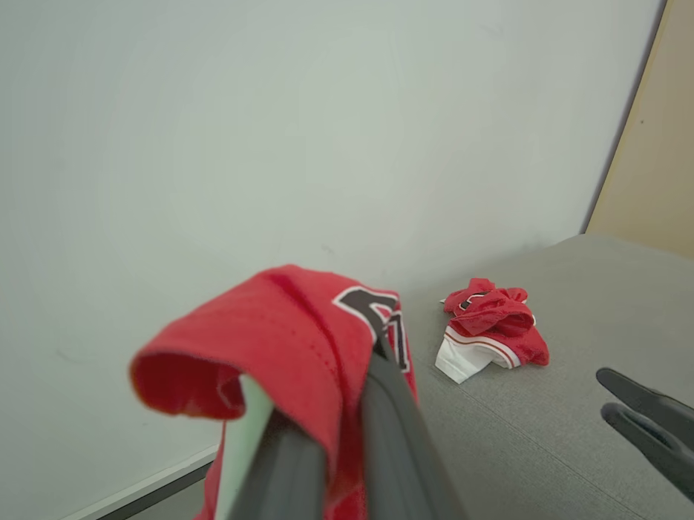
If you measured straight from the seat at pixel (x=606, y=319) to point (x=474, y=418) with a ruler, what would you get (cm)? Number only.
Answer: 36.4
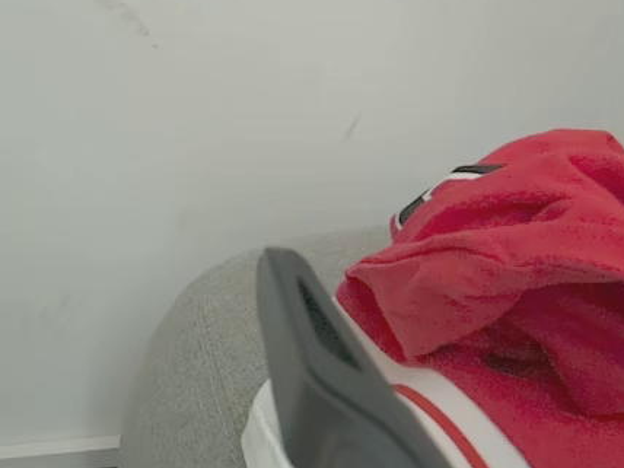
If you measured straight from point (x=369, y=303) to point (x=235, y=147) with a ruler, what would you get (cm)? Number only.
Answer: 26.7
